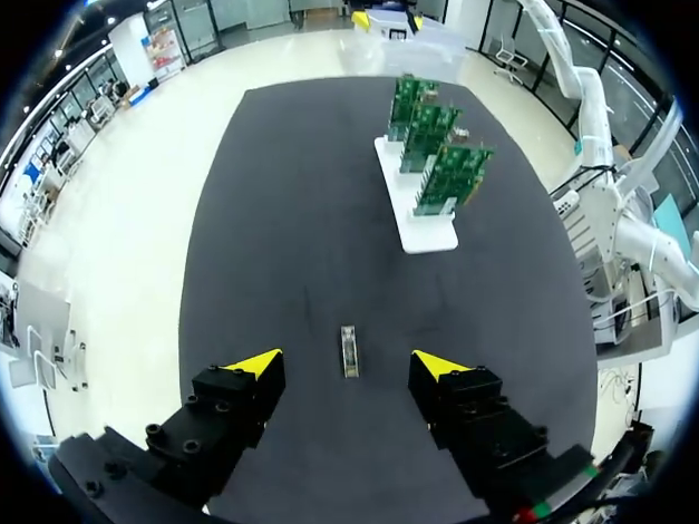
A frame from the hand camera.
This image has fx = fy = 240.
[INFO] range to the module located at (349, 353): 247 millimeters
[INFO] pixel (431, 214) to pixel (335, 168) dist: 176 millimeters
[INFO] farther from camera (pixel (521, 108) vs pixel (324, 273)): pixel (521, 108)
[INFO] pixel (431, 214) depth value: 279 millimeters
[INFO] farther one between pixel (405, 230) and pixel (341, 112): pixel (341, 112)
[INFO] pixel (341, 112) / the module located at (349, 353) distance: 468 millimeters
